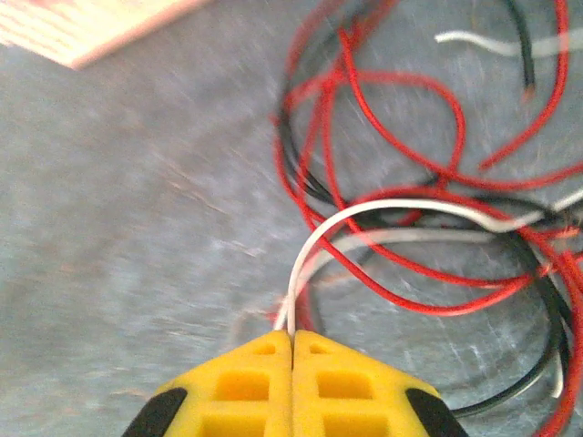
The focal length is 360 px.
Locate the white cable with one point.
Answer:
[383,204]

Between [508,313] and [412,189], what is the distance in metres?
0.061

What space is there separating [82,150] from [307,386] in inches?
11.32

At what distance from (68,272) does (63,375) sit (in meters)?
0.074

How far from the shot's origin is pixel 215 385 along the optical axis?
67 mm

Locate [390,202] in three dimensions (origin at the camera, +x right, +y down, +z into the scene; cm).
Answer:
(4.1, -0.6, 15.4)

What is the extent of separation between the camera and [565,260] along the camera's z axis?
0.128m

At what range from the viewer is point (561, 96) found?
0.451 feet

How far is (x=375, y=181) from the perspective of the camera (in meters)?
0.167

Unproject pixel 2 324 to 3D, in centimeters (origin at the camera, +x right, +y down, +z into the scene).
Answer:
(-25.2, 9.4, 30.3)

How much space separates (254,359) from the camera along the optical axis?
74 millimetres

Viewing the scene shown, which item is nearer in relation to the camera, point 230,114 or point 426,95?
point 426,95

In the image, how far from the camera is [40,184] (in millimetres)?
303

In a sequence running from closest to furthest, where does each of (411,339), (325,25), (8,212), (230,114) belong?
(411,339)
(325,25)
(230,114)
(8,212)

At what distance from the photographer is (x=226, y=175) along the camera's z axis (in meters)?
0.209

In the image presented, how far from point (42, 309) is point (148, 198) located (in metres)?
0.139

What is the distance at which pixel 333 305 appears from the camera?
0.556 feet

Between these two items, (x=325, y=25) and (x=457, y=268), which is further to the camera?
(x=325, y=25)
